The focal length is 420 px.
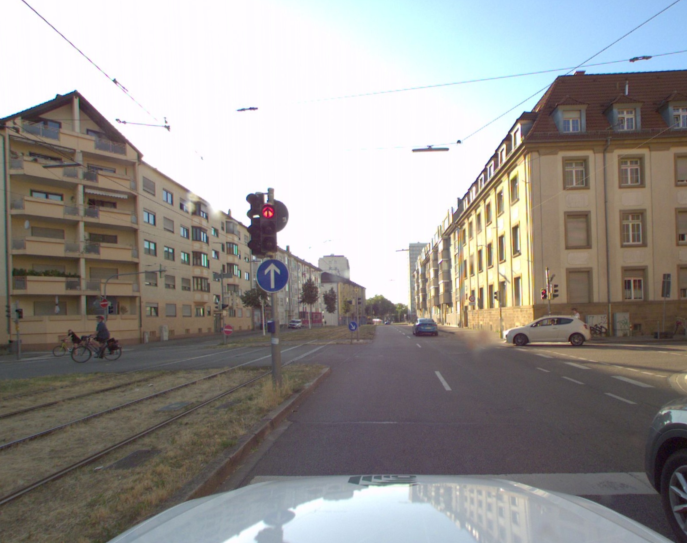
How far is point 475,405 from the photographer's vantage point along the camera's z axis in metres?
6.75

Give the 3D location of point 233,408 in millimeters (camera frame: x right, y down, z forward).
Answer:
(-1747, 2208, 6715)

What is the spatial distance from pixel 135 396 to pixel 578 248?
79.8 feet

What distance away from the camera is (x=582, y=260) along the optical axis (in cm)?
2400

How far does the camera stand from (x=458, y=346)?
65.8ft

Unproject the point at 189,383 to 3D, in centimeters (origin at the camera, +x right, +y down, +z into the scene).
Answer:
(-356, 261, 983)

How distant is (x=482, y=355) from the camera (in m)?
14.9

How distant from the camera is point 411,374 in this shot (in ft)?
35.1

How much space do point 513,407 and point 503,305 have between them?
25.7m

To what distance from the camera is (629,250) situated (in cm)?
2374

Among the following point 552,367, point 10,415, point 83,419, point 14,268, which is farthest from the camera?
point 14,268

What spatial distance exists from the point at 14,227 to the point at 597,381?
1508 inches

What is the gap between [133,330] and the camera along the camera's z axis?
35.9m

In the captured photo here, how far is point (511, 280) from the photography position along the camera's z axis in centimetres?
2814

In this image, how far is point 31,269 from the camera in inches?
1305

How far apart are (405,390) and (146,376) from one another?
7.53 metres

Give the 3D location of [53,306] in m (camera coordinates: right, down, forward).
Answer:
(-21.84, 2.84, 33.58)

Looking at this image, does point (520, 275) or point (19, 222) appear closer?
point (520, 275)

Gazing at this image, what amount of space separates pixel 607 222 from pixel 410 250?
20672mm

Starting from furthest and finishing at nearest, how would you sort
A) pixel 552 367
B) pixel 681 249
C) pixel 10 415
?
1. pixel 681 249
2. pixel 552 367
3. pixel 10 415

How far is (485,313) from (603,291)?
12176 millimetres

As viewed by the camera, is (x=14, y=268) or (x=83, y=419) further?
(x=14, y=268)

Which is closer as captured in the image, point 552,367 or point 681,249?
point 552,367
